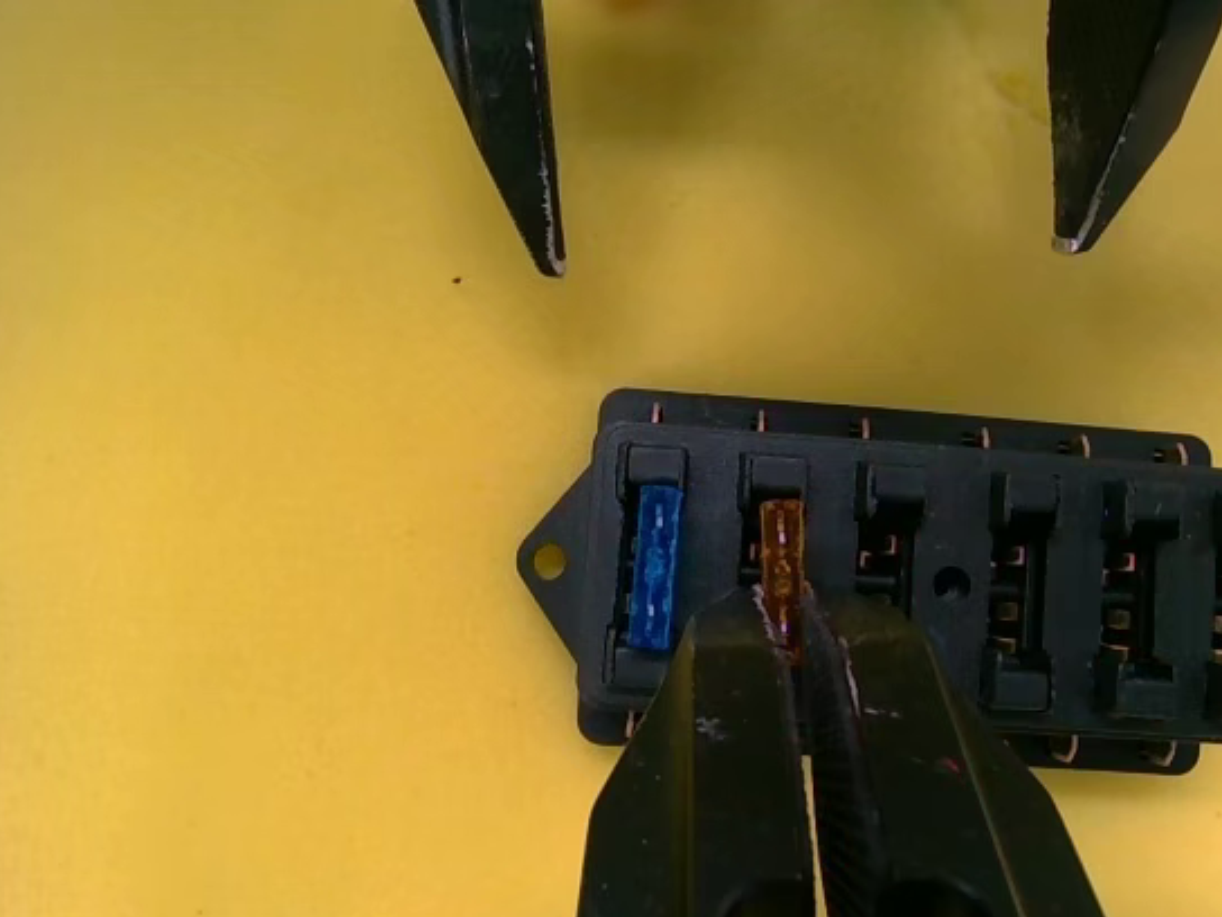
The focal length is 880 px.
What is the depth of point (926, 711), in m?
0.070
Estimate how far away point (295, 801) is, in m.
0.125
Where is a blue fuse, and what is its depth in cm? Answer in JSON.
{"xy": [657, 527], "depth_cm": 10.7}
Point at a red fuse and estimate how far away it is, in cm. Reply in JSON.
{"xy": [782, 518], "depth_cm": 10.8}
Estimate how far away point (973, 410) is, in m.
0.141
